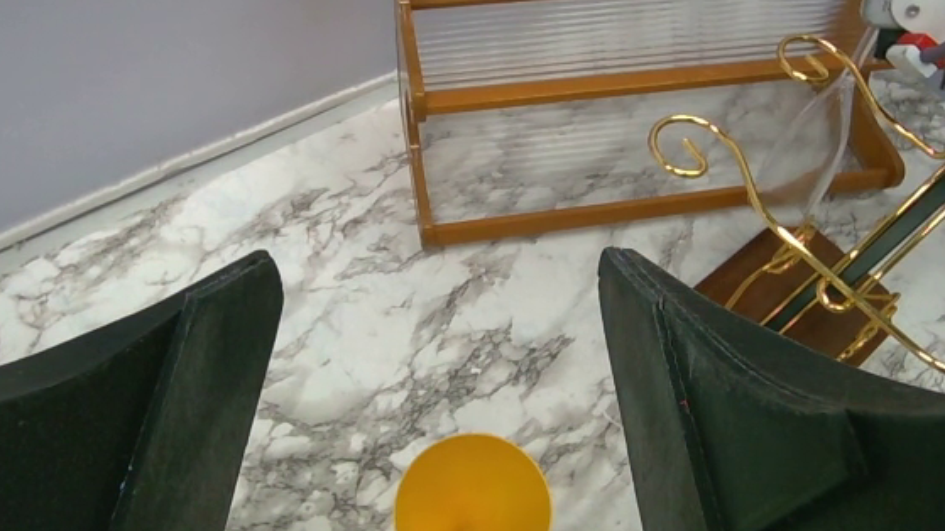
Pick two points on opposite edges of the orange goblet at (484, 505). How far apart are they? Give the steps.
Physical size ≈ 8.6 cm
Edges: (394, 505), (551, 505)
Apparent size = 551 − 394 = 157 px
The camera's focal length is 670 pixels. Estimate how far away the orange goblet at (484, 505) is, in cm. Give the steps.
Depth = focal length × physical size / apparent size = 670 × 8.6 / 157 = 36.7 cm
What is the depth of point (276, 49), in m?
0.652
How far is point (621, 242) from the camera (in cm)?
64.1
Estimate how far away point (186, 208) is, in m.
0.642
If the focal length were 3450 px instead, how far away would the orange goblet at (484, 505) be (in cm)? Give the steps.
Depth = focal length × physical size / apparent size = 3450 × 8.6 / 157 = 189.0 cm
